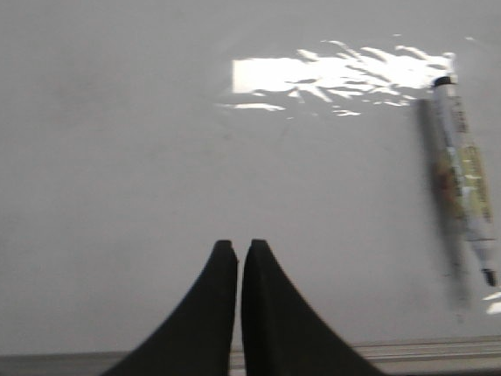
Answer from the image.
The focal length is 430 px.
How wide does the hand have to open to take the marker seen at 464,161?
~2.0cm.
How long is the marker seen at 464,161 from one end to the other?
~13.0cm.
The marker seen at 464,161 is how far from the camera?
~25.6cm.
